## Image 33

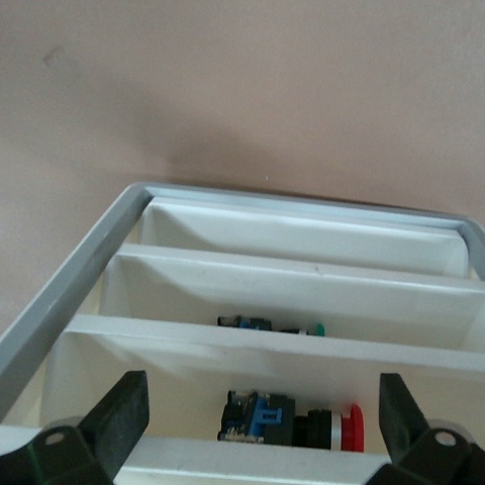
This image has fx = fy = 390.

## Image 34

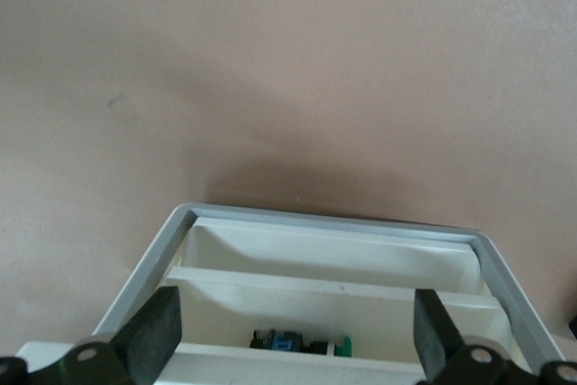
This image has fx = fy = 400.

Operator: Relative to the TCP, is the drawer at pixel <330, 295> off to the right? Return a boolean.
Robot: true
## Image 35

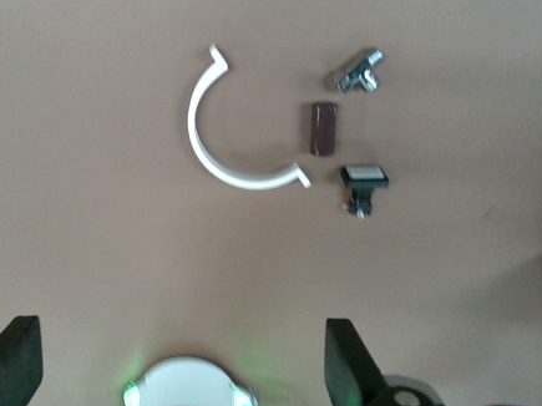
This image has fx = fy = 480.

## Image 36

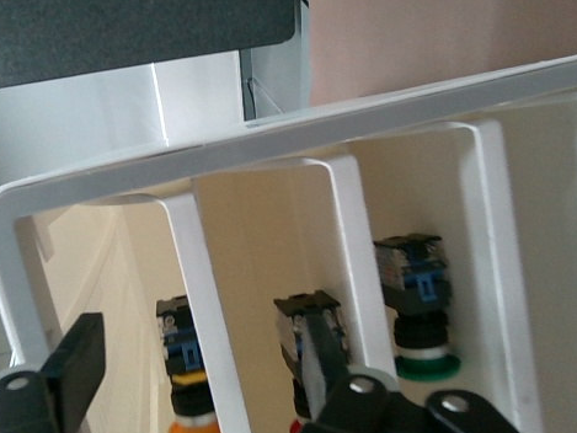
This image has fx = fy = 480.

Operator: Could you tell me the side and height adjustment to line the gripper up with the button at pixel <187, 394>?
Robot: 13 mm to the left / 65 mm down
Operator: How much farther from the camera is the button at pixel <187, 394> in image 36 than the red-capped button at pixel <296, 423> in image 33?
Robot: 38 mm
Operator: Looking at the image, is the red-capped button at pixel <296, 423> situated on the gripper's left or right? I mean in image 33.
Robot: right
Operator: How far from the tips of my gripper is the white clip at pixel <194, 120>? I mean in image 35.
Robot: 429 mm
